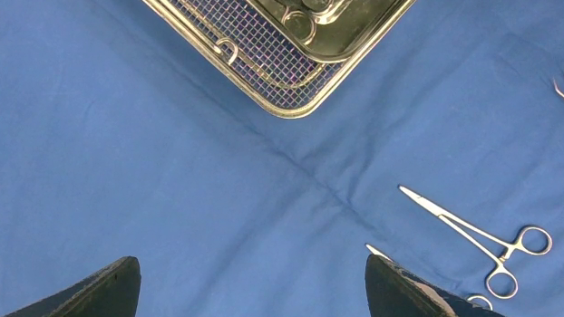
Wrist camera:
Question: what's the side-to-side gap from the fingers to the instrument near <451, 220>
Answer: 17.3 cm right

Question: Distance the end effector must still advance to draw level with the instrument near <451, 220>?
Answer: approximately 13.0 cm

